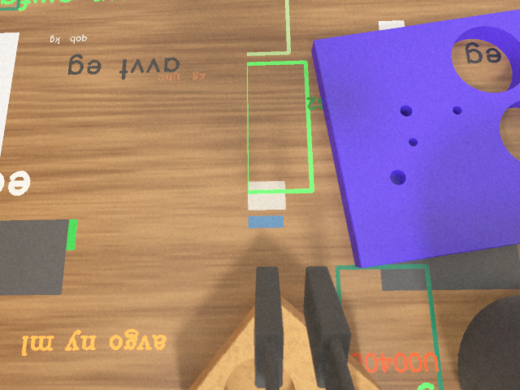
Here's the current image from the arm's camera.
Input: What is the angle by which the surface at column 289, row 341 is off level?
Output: 0°
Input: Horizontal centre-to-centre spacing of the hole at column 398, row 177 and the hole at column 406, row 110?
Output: 0.04 m
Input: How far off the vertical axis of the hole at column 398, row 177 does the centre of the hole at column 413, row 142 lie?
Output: 0.02 m
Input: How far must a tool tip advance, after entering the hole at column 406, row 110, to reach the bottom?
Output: 0.01 m
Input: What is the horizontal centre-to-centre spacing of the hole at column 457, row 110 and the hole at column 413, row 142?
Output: 0.03 m
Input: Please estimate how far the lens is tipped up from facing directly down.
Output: 10°
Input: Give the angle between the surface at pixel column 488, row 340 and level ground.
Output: 78°
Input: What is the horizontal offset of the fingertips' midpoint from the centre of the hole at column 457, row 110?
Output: 0.14 m
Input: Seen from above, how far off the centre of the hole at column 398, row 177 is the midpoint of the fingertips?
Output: 0.08 m
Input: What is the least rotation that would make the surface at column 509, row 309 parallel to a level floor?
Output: 78°
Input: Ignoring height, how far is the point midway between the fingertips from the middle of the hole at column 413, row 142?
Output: 0.10 m
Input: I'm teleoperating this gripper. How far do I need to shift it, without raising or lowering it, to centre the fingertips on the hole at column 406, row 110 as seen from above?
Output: 0.12 m
